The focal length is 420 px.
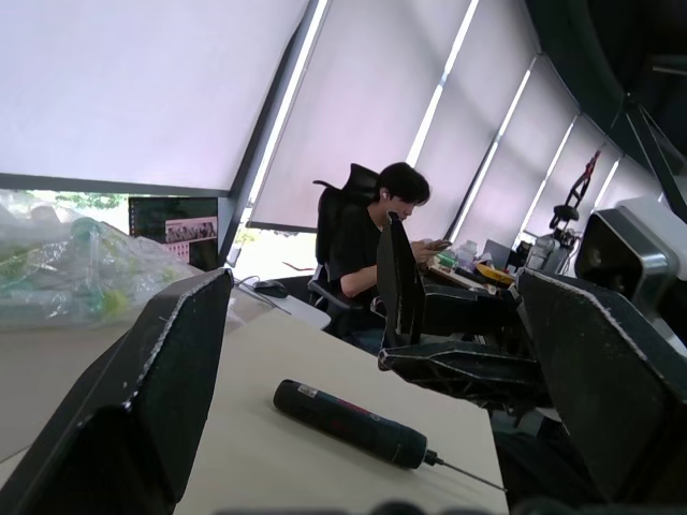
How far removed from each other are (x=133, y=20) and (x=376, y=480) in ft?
3.457

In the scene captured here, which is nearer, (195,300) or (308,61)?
(195,300)

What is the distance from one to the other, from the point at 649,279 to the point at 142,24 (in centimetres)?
113.7

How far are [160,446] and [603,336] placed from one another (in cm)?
7.4

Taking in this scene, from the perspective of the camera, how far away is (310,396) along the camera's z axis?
0.467 meters

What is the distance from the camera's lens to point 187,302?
0.248ft

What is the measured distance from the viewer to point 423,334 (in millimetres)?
201

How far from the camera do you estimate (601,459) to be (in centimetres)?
7.1

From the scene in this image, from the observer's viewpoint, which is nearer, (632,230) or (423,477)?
(632,230)

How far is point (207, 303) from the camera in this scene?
0.086 meters

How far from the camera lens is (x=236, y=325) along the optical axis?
626 mm

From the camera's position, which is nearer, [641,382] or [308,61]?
[641,382]

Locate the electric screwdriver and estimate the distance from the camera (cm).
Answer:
(350, 425), 45.7 cm

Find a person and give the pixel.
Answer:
(369, 247)

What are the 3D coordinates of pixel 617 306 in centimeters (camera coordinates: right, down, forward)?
(4.8, 0.9, 7.3)

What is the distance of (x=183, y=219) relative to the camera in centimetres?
104.3

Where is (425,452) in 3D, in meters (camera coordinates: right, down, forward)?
(0.089, 0.210, 0.448)

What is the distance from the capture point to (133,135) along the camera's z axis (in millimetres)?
1065

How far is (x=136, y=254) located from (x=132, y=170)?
1.916 ft
